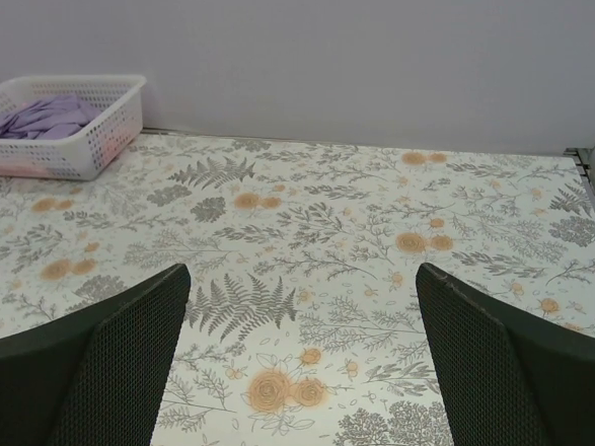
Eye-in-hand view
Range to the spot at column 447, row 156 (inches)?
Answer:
26.4 inches, roughly.
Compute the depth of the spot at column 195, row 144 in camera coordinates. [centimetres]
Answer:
78.5 centimetres from the camera.
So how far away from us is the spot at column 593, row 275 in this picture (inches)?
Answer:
The spot at column 593, row 275 sits about 18.2 inches away.
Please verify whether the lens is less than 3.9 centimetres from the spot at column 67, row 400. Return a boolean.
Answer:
False
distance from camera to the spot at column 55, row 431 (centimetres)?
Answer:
7.2 centimetres or so.
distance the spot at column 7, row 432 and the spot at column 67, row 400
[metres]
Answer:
Looks like 0.012 metres.
